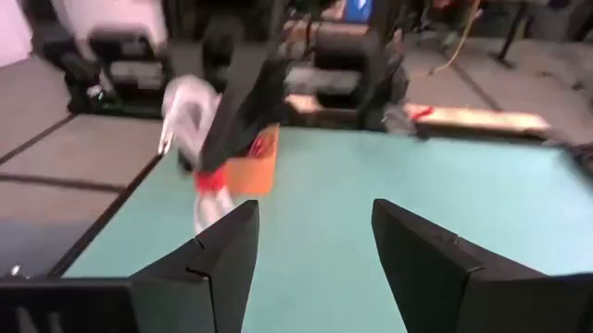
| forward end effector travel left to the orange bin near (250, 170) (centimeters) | 29 |
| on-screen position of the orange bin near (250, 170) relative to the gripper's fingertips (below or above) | above |
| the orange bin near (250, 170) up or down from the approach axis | down |
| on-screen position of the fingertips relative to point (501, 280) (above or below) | above |
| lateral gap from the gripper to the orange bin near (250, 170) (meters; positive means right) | -0.07 |
